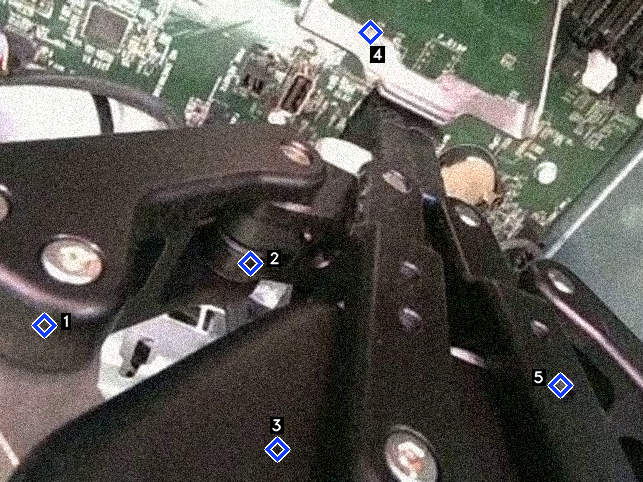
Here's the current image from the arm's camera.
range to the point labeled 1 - 7 cm.
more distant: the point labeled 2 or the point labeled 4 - The point labeled 4.
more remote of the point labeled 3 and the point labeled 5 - The point labeled 5.
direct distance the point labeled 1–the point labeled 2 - 5 cm.
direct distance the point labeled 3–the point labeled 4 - 15 cm.
